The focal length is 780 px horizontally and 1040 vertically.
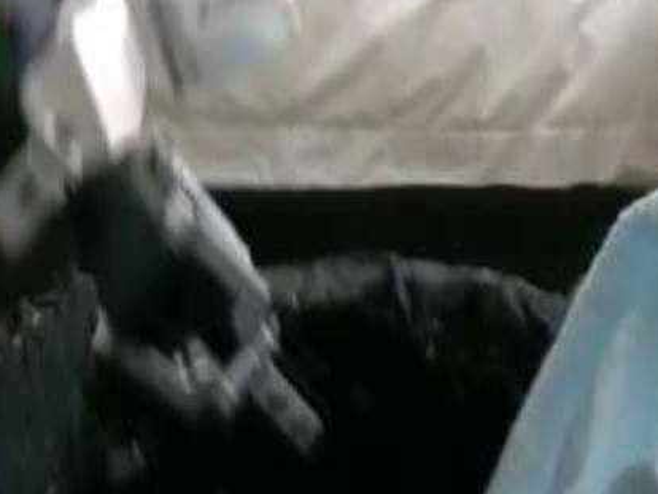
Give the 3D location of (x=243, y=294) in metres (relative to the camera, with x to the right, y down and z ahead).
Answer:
(-0.025, 0.011, 0.239)

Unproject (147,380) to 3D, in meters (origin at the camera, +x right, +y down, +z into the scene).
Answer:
(-0.055, 0.031, 0.237)

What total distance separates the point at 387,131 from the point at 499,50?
105 millimetres

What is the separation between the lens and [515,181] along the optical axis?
671mm

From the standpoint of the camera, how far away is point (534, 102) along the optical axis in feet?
2.14

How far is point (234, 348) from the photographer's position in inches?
9.45

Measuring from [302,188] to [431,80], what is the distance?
122mm

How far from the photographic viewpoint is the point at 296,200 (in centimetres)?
63.6

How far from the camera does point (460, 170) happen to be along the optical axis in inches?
25.87

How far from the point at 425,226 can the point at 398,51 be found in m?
0.13

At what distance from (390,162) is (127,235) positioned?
1.414ft

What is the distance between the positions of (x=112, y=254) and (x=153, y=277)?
0.044 ft

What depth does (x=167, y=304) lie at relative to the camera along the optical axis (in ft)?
0.76

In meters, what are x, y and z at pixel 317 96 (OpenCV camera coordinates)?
(-0.007, -0.087, 0.602)

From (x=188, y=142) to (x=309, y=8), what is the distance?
0.12 m

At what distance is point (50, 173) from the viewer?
232 mm

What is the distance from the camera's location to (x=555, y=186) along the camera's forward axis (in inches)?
26.69

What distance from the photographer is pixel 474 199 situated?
69.1cm
